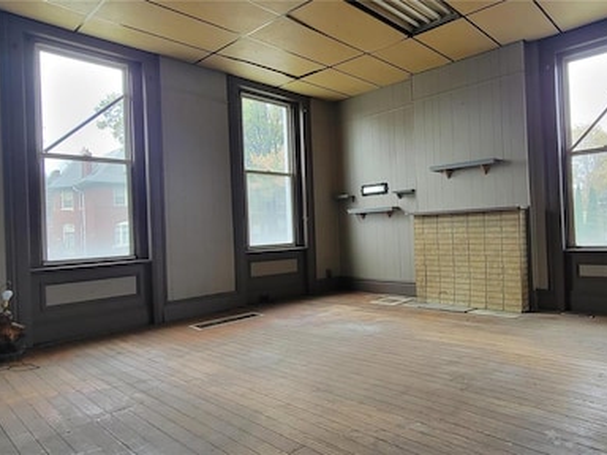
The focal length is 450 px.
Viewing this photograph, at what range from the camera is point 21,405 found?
3.09 m

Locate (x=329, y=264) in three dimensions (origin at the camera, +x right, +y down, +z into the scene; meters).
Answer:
(0.46, 0.62, 7.52)

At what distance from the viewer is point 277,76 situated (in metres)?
6.37

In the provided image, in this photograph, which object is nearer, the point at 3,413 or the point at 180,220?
the point at 3,413

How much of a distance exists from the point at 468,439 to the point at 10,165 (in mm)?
4660

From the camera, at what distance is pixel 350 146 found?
7375mm

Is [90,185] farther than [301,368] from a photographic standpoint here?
Yes

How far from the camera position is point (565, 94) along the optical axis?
4.88m

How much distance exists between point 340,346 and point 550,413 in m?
2.00

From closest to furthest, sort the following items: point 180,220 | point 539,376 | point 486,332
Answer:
point 539,376 → point 486,332 → point 180,220

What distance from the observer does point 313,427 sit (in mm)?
2391

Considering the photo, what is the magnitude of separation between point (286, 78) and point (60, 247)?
3519mm

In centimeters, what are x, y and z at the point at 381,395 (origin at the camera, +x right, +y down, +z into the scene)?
(49, 104, 275)

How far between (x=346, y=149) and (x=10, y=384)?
5.37 m

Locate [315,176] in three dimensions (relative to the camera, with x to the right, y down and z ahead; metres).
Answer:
(0.22, -0.83, 7.33)

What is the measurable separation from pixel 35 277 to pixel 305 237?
3601mm

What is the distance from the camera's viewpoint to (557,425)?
2.12 metres

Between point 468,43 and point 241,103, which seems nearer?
point 468,43

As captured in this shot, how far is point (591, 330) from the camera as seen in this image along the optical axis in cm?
390

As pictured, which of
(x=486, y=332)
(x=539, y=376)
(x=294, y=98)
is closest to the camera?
(x=539, y=376)

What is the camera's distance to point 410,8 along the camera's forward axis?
447 centimetres

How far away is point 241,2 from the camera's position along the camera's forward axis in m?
4.32

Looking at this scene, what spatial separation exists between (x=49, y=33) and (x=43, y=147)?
3.72ft
